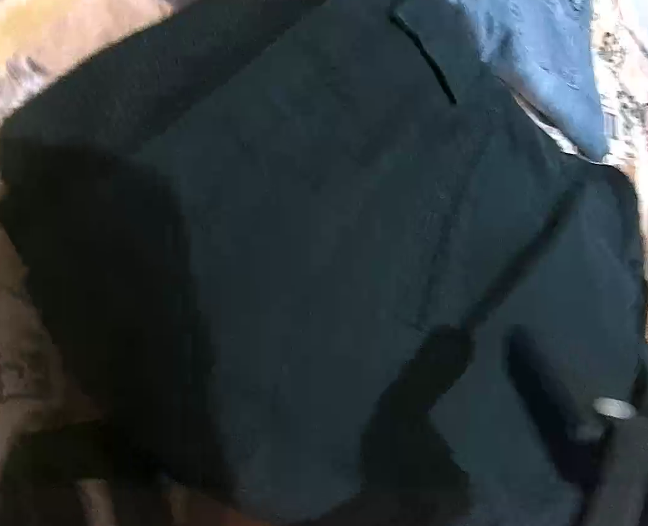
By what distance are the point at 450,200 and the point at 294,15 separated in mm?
83

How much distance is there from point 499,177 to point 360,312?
0.090m

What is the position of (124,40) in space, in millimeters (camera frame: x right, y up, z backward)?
(-50, 51, -71)

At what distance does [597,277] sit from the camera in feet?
0.519

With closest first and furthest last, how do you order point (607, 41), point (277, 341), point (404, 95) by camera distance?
point (277, 341)
point (404, 95)
point (607, 41)

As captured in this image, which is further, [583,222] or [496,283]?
[583,222]

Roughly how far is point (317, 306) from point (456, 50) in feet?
0.387

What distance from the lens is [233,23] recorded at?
86 mm

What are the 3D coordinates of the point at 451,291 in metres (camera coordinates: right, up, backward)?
(0.044, -0.010, -0.128)

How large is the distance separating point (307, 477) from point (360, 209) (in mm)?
77

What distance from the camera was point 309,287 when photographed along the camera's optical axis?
10.1cm

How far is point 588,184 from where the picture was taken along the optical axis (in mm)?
184

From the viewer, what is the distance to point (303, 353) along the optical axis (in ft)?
0.322

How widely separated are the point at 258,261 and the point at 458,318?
0.074 m

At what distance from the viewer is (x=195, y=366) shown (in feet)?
0.266

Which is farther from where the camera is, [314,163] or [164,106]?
[314,163]

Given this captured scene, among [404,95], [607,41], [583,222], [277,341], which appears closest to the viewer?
[277,341]

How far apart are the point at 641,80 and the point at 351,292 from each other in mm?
695

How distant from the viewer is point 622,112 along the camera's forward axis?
1.014ft

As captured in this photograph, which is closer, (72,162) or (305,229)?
(72,162)

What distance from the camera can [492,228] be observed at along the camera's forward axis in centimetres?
14.1

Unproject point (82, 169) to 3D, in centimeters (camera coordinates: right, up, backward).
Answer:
(-5.3, 1.8, -6.9)

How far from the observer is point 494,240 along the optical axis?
141 mm
